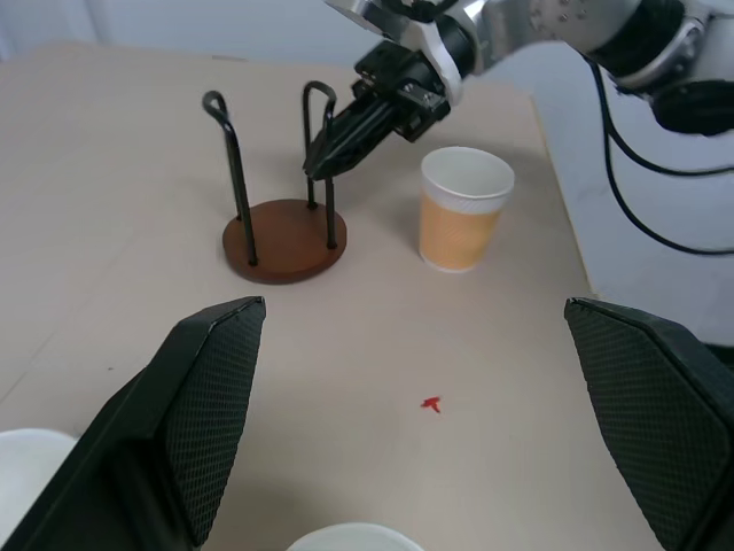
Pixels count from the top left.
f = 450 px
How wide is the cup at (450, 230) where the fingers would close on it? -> 0.060 m.
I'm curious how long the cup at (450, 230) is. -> 0.100 m.
